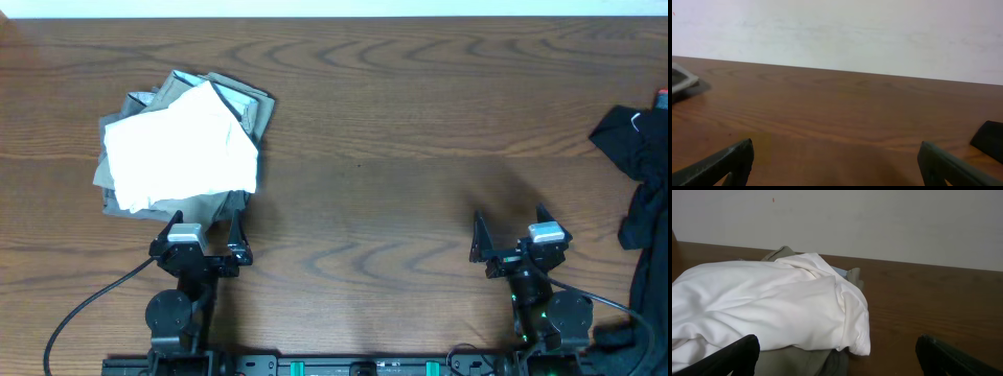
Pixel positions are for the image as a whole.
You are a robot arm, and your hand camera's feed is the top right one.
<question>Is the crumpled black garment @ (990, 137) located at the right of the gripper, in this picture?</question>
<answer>Yes</answer>
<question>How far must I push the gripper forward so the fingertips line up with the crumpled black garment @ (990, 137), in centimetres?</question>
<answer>About 17.3cm</answer>
